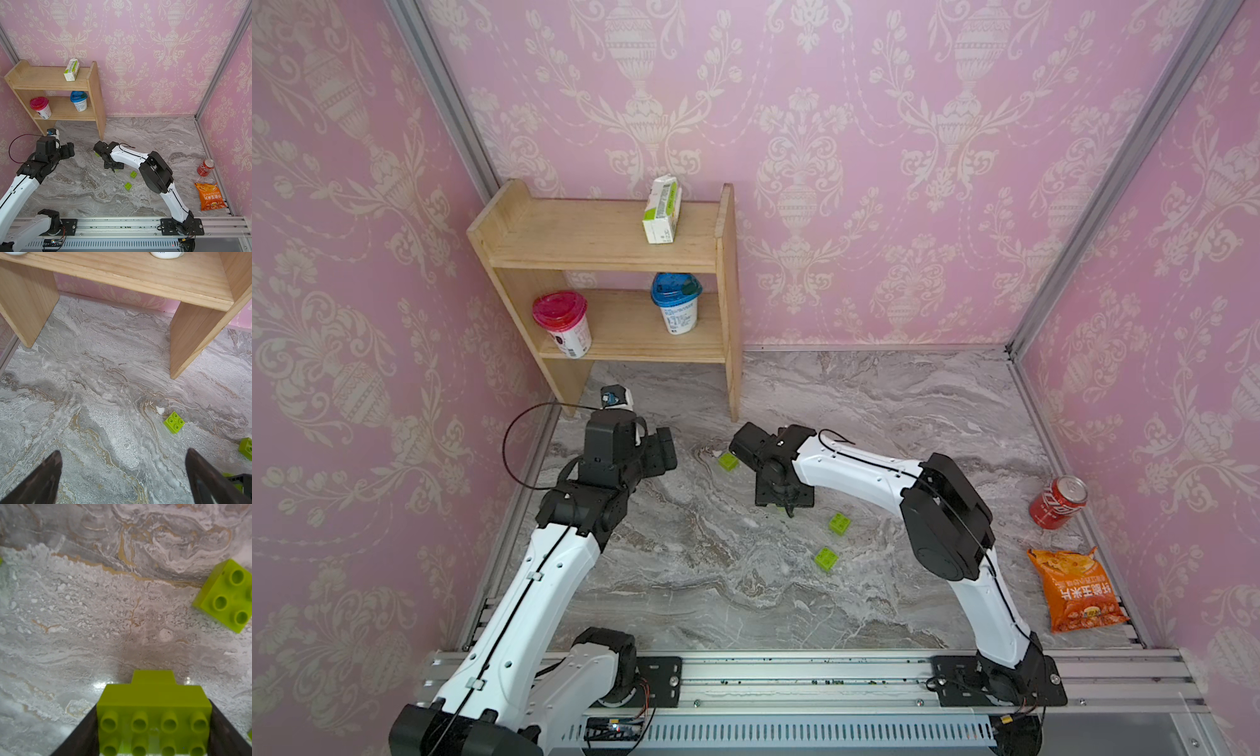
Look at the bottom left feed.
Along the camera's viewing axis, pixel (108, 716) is 7.8cm out.
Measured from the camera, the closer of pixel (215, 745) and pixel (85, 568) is pixel (215, 745).
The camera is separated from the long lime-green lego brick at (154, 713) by 7.7cm.
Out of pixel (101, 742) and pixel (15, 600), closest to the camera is pixel (101, 742).
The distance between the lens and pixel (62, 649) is 12.1cm.
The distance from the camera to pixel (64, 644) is 12.0cm.
